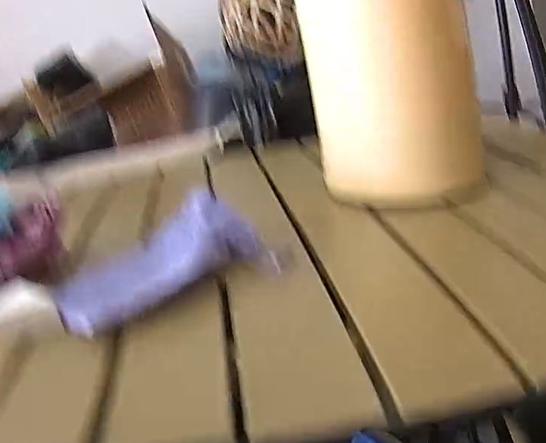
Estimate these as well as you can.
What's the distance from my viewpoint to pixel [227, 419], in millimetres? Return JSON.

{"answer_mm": 212}

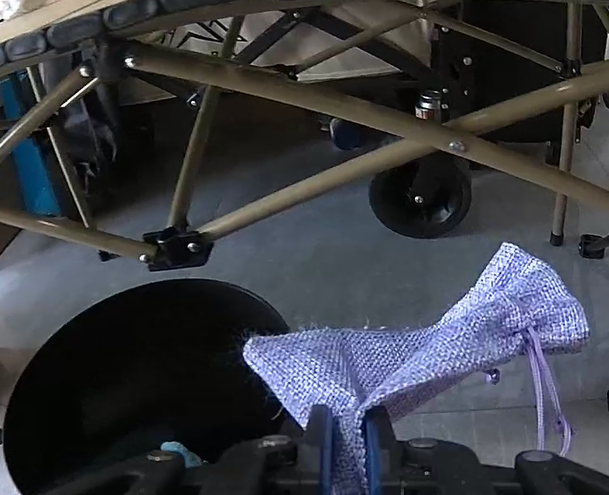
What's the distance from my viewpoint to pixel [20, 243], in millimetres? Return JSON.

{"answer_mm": 1120}

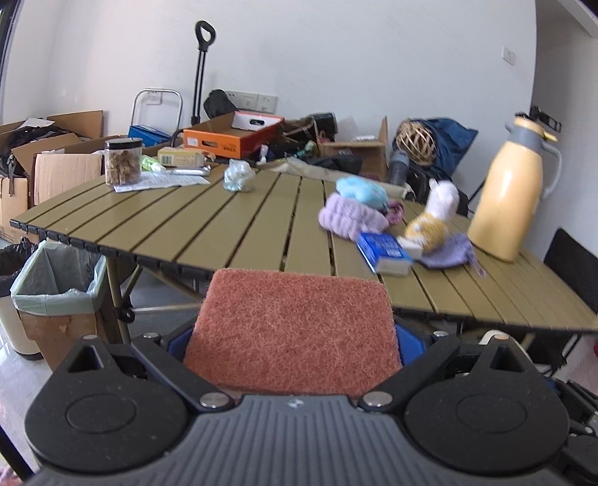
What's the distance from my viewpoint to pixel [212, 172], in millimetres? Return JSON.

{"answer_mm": 671}

